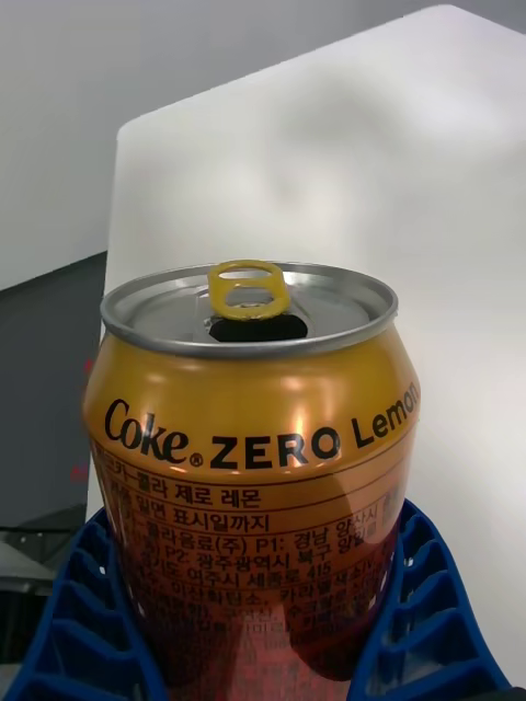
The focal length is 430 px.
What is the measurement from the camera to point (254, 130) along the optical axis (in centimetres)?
63.6

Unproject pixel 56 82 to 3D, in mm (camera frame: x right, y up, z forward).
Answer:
(-662, 890, 1394)

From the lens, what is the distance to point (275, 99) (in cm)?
69.3

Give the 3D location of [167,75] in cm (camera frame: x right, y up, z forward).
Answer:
(-31.3, 95.5, 145.8)

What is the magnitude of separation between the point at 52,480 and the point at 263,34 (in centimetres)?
164.7

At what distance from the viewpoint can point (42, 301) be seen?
1989mm

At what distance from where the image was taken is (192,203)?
54.6cm

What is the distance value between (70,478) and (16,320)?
91.6 centimetres

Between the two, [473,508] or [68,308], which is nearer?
[473,508]

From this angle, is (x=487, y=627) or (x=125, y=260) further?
(x=125, y=260)

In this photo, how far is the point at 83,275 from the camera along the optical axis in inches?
81.11

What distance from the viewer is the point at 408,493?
0.864 ft

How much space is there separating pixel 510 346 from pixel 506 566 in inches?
6.19

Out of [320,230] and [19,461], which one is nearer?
[320,230]

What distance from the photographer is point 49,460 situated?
144.7 centimetres

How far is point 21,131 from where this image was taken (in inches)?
58.20

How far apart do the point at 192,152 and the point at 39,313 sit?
157.5cm
